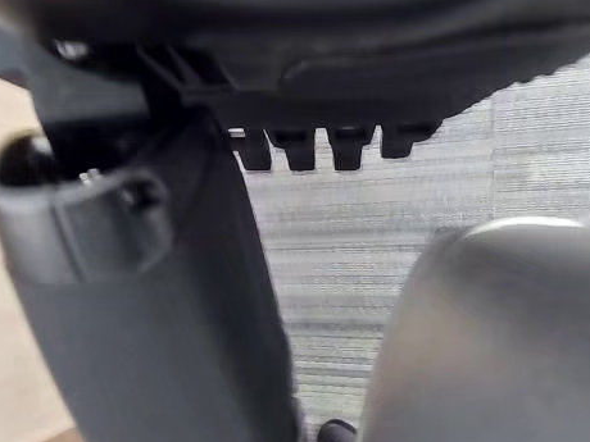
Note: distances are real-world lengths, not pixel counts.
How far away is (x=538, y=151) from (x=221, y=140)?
0.581 m

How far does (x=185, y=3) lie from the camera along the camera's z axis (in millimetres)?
45

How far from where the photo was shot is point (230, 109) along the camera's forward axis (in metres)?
0.067

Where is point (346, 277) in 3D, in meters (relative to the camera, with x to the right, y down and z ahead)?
(0.082, 0.088, 0.593)

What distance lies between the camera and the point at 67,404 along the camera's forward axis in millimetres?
63

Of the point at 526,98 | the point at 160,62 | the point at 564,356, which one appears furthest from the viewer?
the point at 526,98

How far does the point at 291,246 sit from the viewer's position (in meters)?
0.622

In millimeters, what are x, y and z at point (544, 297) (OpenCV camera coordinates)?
(91, 28, 137)

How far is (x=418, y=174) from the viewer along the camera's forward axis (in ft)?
1.866

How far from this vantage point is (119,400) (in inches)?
2.41

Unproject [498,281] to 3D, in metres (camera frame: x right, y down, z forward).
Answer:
(0.085, 0.025, 0.157)

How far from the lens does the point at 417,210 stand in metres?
0.566

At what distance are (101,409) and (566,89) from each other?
2.115ft

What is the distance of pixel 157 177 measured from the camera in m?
0.054

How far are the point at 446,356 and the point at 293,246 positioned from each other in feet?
1.650

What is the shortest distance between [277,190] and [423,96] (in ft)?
1.879

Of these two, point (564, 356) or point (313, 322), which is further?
point (313, 322)

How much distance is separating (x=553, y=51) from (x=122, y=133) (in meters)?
0.062

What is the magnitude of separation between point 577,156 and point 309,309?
1.432 ft

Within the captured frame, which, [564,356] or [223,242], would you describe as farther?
[564,356]

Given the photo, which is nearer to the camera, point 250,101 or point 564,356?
point 250,101

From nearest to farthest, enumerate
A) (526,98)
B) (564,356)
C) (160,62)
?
(160,62), (564,356), (526,98)

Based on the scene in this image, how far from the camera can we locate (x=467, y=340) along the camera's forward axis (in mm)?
127
